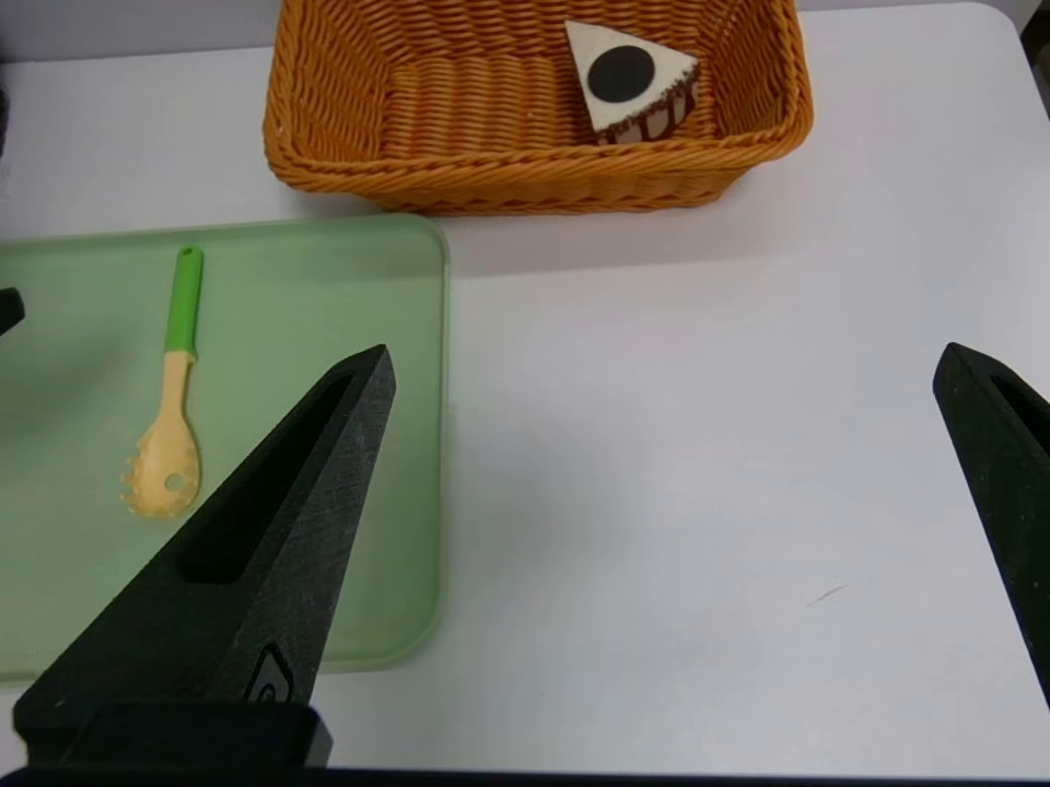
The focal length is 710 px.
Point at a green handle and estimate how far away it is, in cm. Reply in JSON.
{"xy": [188, 258], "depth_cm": 43.9}
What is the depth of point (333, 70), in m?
0.437
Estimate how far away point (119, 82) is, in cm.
51.5
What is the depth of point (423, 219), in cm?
44.6
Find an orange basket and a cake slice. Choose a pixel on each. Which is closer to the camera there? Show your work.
Orange basket: at (427, 118), depth: about 47.9 cm
Cake slice: at (636, 72), depth: about 41.6 cm
Comparison: 41.6 < 47.9
Closer: cake slice
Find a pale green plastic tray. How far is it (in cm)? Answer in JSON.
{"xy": [23, 544], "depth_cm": 38.7}
